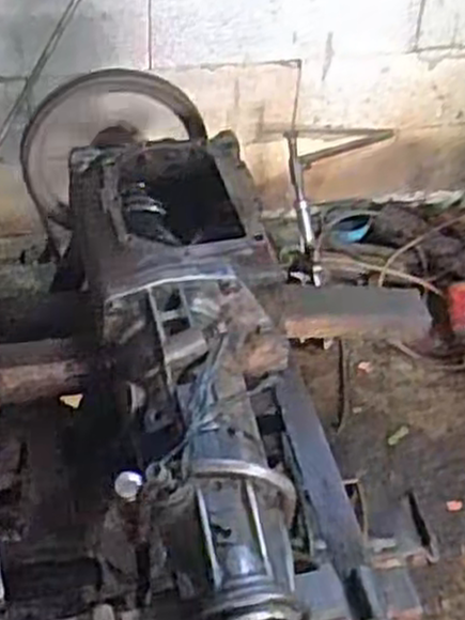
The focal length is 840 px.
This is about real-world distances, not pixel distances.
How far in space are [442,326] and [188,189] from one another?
1076 mm

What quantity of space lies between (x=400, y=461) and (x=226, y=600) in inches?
42.26

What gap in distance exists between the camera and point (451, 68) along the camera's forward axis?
1.89m

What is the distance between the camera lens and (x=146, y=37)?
66.39 inches

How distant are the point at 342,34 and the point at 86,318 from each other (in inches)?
42.52

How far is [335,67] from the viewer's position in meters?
1.82

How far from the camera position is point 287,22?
1.71 meters

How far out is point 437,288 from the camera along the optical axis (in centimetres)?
195.9

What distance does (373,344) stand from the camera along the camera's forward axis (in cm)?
180.0

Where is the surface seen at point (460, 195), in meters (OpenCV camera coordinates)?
(0.573, -0.293, 2.138)

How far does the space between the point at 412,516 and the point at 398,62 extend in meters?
1.01

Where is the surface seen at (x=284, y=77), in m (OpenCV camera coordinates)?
(0.113, -0.508, 1.813)

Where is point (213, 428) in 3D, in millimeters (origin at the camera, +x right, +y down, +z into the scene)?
(-16, 94, 675)

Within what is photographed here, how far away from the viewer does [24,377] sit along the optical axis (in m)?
0.89

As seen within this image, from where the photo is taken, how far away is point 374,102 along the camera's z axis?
6.263 ft

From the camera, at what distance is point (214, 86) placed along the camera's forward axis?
1.80 metres
